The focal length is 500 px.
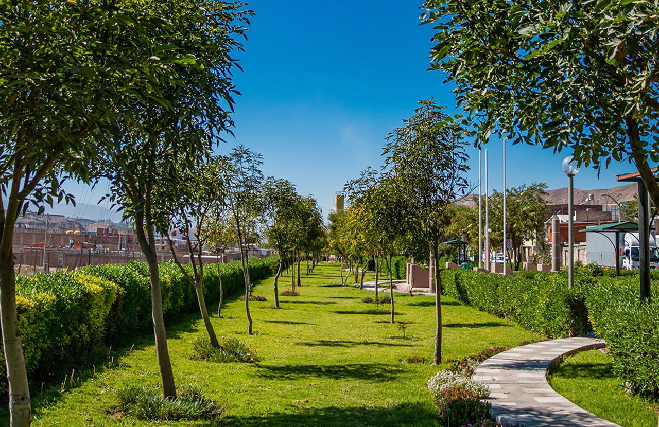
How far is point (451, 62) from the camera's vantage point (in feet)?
14.6

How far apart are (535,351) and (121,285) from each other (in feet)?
29.6

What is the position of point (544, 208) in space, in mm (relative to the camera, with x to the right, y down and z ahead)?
(20879, -475, 48438)

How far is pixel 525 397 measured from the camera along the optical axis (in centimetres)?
684

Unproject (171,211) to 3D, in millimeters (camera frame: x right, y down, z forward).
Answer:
(-2114, -24, 6680)

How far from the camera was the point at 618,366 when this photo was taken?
682 centimetres

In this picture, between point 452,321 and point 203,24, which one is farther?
point 452,321

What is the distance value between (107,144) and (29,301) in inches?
181

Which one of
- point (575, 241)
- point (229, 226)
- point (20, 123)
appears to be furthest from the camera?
point (575, 241)

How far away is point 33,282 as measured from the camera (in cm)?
845

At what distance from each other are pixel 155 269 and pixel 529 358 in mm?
6901

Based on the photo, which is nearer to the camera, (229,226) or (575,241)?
(229,226)

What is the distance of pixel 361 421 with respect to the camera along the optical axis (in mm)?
6285

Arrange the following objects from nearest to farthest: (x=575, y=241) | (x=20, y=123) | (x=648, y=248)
(x=20, y=123) < (x=648, y=248) < (x=575, y=241)

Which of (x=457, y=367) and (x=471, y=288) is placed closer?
(x=457, y=367)

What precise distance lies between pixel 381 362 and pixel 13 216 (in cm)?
793

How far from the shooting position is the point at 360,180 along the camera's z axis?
13438 mm

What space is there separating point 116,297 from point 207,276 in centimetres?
906

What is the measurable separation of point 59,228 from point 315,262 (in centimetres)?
3078

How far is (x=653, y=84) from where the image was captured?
165 inches

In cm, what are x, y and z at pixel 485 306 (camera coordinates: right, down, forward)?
(577, 346, 1848)

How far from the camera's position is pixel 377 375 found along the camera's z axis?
907cm

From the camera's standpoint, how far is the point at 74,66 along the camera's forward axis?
317 centimetres
